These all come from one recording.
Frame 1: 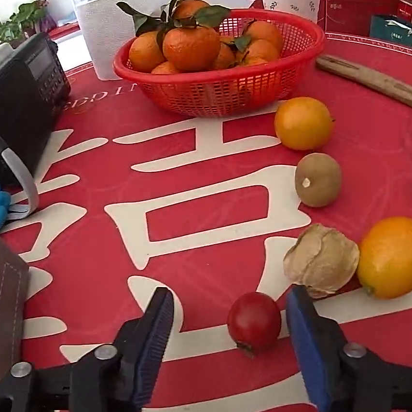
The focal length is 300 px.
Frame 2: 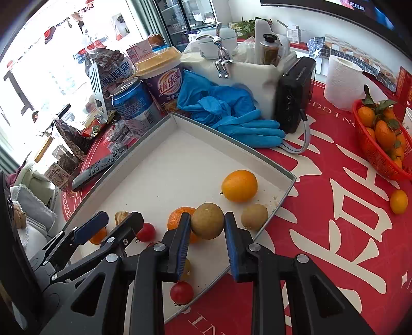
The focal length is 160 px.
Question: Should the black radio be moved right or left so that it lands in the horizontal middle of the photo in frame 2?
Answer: left

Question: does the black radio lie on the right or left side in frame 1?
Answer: left

